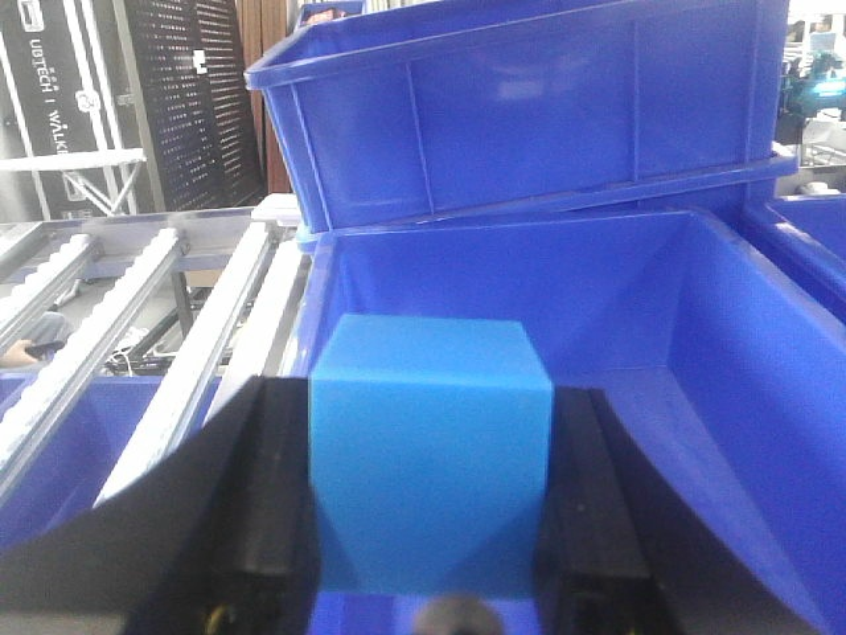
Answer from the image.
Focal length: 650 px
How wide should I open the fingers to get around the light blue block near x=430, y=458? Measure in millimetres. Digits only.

36

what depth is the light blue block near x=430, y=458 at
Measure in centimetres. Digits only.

9.9

